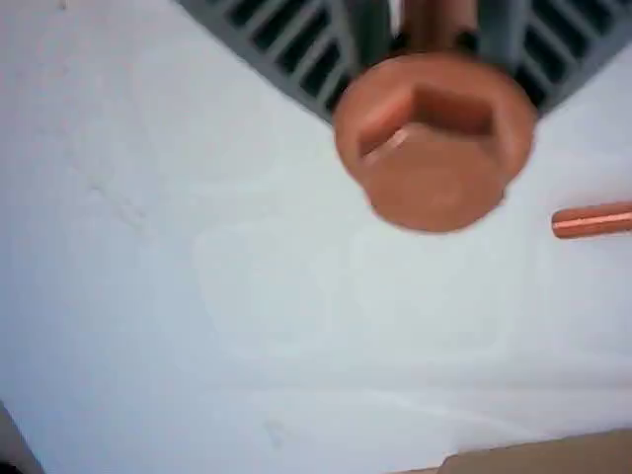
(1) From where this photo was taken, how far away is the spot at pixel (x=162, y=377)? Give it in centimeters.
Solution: Around 24.7 centimeters.
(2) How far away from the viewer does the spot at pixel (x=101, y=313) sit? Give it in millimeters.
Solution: It's roughly 248 millimeters from the lens.
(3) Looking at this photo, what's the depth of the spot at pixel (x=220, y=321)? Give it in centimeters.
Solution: Its depth is about 26.7 centimeters.
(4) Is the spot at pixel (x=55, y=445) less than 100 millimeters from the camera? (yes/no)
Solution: No.
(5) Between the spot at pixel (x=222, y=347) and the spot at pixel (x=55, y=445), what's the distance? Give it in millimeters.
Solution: Straight line: 93 millimeters.
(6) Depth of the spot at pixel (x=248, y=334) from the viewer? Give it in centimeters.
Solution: Roughly 27.0 centimeters.
